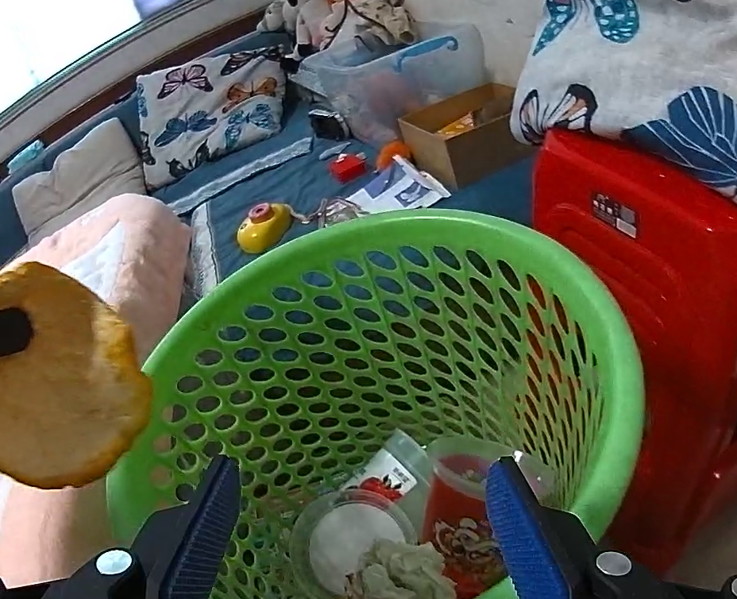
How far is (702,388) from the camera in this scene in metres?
0.358

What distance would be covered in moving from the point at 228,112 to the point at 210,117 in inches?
2.85

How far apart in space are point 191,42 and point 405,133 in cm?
165.1

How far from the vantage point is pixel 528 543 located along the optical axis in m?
0.084

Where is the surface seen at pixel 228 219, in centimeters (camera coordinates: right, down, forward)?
(-34.5, -20.1, 117.1)

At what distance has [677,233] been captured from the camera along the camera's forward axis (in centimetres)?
32.7

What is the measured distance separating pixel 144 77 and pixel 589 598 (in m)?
2.075

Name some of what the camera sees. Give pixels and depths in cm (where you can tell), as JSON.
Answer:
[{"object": "red cup", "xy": [462, 512], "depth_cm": 27.3}, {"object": "clear lid", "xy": [351, 535]}, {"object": "red plastic stool", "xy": [700, 305], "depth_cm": 32.6}]

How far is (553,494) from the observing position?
294 mm

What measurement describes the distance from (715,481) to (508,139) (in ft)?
2.296

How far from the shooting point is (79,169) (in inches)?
64.78

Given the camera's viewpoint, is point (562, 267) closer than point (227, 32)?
Yes

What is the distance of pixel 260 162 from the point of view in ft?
4.693

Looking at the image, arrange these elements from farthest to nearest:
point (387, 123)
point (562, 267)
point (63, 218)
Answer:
point (63, 218)
point (387, 123)
point (562, 267)

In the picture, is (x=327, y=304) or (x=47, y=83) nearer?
(x=327, y=304)

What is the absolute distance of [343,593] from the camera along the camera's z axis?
0.299 m

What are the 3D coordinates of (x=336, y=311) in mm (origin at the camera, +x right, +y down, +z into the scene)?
(-23, 8, 351)

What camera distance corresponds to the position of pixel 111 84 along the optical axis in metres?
2.102
